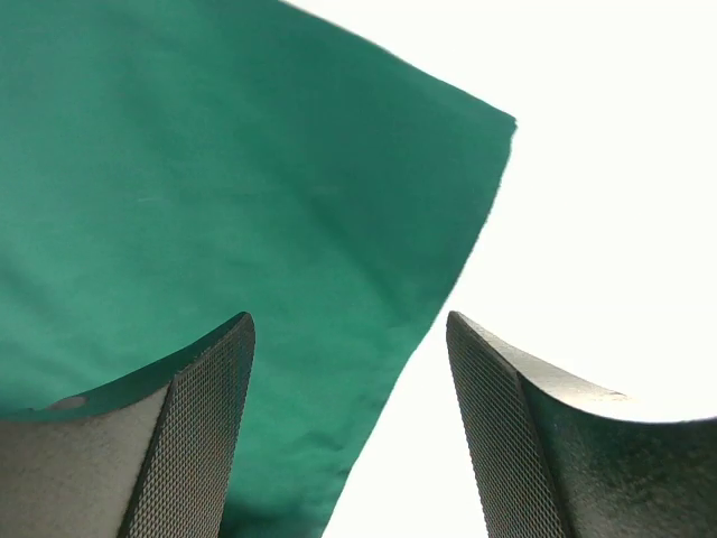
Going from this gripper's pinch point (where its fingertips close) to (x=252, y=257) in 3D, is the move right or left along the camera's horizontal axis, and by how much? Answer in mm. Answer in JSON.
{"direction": "left", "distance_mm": 39}

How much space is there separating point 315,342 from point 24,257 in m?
0.124

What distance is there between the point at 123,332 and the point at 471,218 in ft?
0.505

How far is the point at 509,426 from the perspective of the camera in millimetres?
93

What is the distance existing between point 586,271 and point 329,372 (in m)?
0.115

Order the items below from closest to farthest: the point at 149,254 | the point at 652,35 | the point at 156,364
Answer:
the point at 156,364
the point at 652,35
the point at 149,254

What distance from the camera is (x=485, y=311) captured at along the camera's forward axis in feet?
0.593

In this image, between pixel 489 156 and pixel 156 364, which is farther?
pixel 489 156

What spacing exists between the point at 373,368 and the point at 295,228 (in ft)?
0.233

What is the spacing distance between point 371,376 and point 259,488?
9.1 centimetres

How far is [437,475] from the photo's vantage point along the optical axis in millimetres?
219

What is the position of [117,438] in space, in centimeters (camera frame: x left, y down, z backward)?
(3.5, 2.6, -6.4)

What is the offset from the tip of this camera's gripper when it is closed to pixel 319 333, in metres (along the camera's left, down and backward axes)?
(0.013, 0.008, -0.036)

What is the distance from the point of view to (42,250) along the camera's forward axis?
6.82 inches

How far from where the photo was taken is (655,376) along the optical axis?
0.631ft

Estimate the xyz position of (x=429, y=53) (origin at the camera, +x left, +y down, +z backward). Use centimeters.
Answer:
(-2.5, -7.1, -14.3)

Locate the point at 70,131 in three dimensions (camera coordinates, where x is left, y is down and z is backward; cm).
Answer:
(10.2, -4.9, -15.4)

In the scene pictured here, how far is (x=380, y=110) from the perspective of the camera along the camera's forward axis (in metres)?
0.150

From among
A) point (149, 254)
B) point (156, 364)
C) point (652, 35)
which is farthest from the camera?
point (149, 254)

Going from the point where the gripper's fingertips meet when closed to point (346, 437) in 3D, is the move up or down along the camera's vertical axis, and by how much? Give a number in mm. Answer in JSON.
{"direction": "down", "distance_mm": 61}

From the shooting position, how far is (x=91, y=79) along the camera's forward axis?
0.147 metres

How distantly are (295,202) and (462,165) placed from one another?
0.063 meters

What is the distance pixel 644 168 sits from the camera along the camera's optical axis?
156mm

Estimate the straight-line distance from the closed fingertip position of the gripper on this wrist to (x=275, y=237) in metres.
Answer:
0.048

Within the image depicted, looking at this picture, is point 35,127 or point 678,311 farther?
point 678,311

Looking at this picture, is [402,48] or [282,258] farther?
[282,258]

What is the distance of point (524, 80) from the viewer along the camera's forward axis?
0.145m
